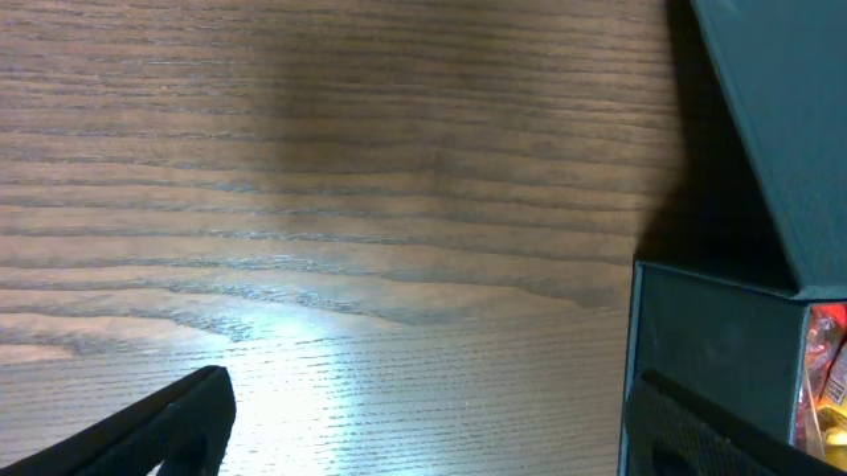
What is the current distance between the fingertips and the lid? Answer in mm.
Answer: 198 millimetres
